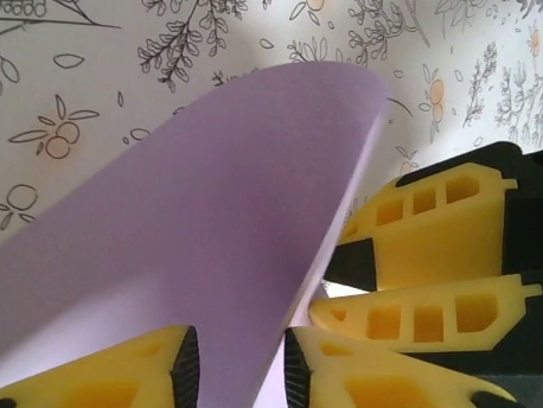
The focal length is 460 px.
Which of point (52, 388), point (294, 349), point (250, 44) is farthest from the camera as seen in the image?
point (250, 44)

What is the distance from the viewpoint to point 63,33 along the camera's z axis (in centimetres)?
9.3

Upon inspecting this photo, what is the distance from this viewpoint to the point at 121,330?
0.112 meters

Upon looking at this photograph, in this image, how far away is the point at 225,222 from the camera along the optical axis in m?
0.123

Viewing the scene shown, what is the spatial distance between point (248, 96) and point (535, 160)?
0.088 meters

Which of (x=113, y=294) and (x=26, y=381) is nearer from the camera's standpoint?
(x=26, y=381)

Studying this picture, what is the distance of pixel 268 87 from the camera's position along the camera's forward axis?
131 mm

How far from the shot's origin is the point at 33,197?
0.309 feet

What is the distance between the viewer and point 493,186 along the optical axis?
0.139 m

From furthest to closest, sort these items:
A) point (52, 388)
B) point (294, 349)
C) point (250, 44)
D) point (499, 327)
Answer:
point (250, 44) > point (499, 327) > point (294, 349) > point (52, 388)

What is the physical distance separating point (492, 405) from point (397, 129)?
14.6 centimetres

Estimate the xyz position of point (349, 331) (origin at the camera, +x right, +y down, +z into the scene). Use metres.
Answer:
(0.022, 0.036, 0.134)

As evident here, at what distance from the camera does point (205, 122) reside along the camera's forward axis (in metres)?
0.121

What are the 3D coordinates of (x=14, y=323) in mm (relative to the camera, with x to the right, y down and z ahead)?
(-55, 26, 96)

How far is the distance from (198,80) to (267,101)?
0.020m

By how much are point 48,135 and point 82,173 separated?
12mm

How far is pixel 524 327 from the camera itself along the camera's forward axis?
0.346 feet

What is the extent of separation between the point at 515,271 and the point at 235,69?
0.348 feet

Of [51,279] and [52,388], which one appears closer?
[52,388]

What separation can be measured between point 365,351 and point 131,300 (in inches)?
2.36

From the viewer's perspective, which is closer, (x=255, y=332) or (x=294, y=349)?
(x=294, y=349)

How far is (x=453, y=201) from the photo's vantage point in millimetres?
152

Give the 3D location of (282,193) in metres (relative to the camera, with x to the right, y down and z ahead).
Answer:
(0.003, -0.003, 0.130)
